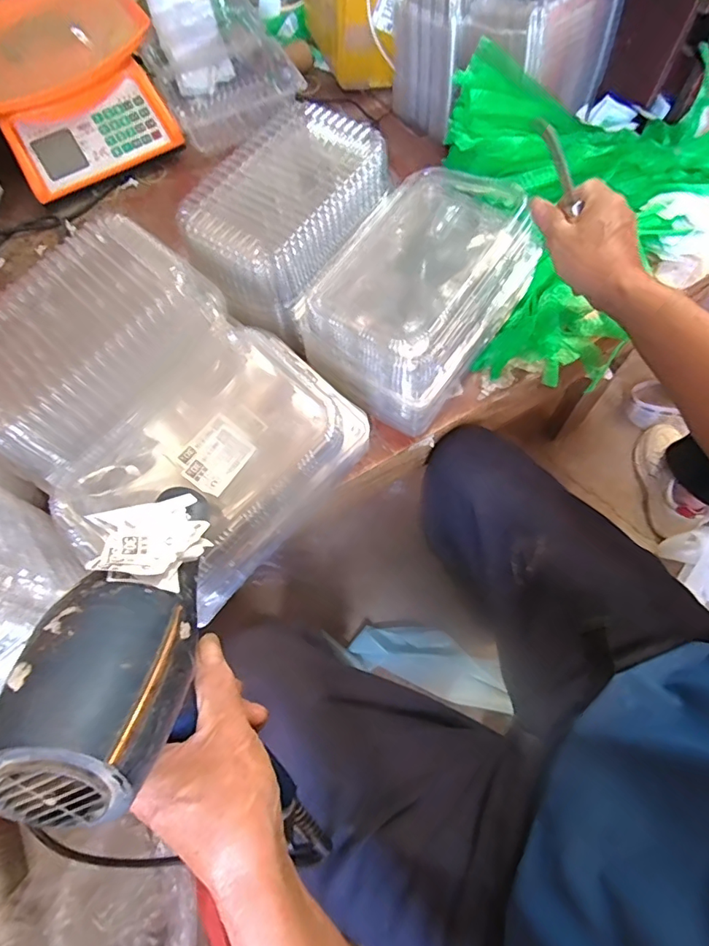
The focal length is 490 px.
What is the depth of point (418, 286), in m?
0.510
